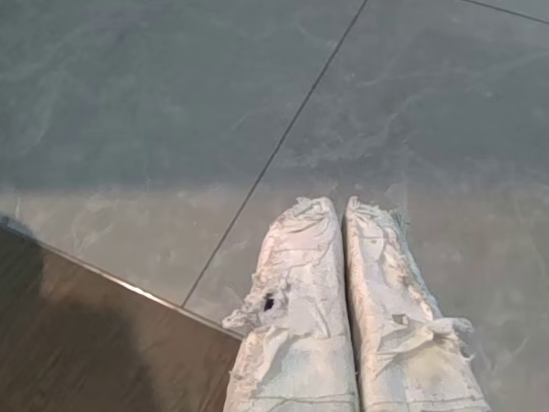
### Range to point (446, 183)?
It's roughly 827 mm from the lens.

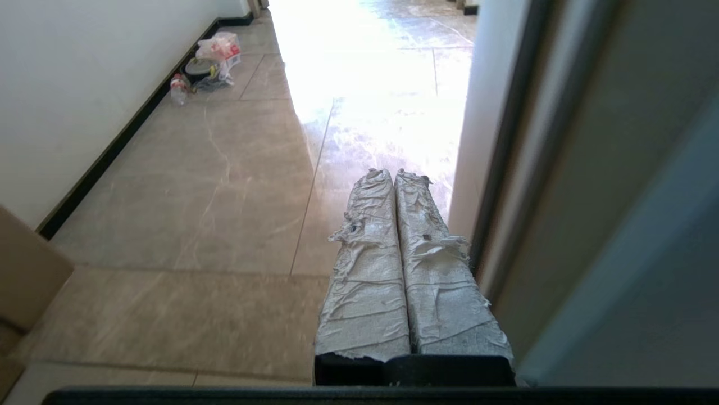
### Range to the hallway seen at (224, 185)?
It's roughly 1158 mm from the lens.

